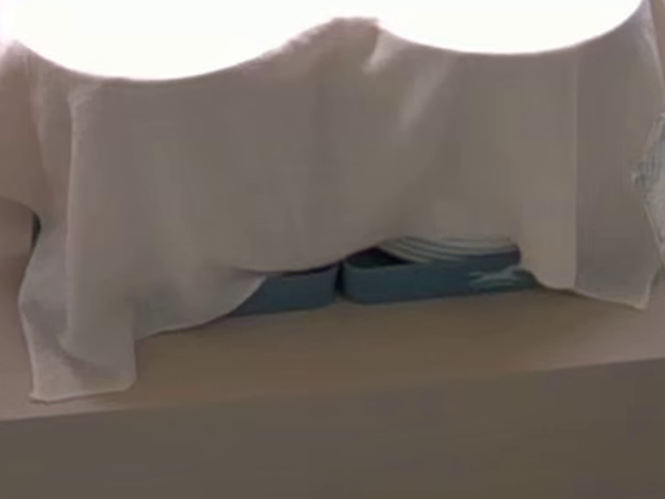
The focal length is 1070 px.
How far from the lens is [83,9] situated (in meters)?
0.804

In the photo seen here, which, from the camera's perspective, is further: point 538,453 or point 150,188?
point 538,453

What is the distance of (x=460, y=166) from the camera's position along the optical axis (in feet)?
2.799

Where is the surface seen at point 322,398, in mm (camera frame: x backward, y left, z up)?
(-891, 11, -121)

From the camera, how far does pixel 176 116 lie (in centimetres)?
78.4

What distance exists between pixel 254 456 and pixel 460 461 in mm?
185

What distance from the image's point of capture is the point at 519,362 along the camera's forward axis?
91.8 centimetres

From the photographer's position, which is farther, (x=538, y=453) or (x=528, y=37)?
(x=538, y=453)

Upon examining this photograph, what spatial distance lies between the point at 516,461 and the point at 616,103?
1.122ft

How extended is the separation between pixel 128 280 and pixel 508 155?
1.022 feet

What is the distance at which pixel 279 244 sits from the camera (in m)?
0.879

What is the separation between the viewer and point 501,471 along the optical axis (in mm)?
1006

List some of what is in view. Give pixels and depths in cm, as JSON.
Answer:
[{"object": "cloth-covered dishes", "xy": [317, 125], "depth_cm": 82.3}]

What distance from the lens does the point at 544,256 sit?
0.877m

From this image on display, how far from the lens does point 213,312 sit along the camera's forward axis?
0.906 metres

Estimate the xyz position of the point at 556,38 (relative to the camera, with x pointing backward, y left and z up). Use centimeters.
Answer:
(-79.8, -15.7, 15.2)

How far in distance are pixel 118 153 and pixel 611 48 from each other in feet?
1.212
